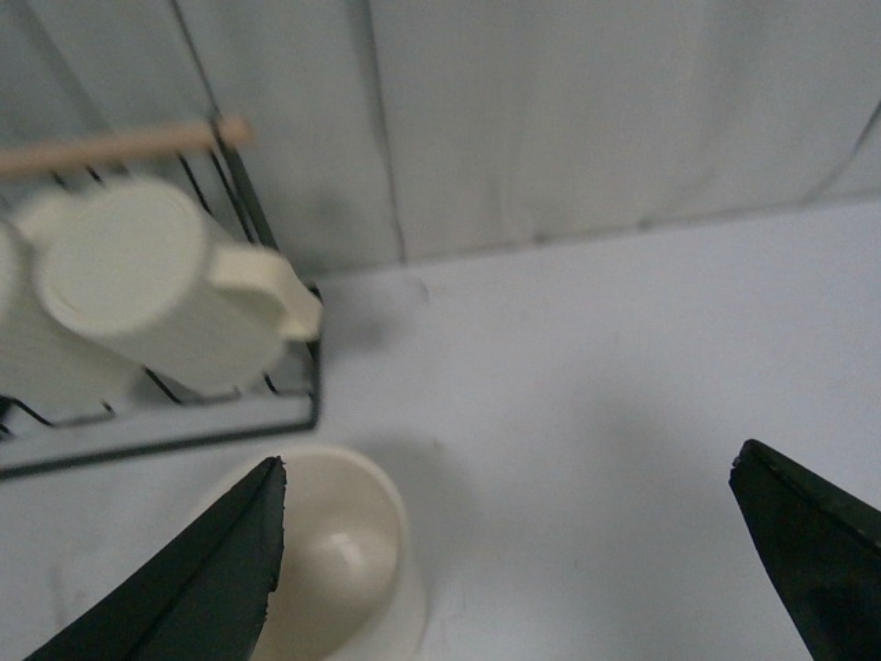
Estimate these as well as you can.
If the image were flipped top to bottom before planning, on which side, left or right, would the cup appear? left
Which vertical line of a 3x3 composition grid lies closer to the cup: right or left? left
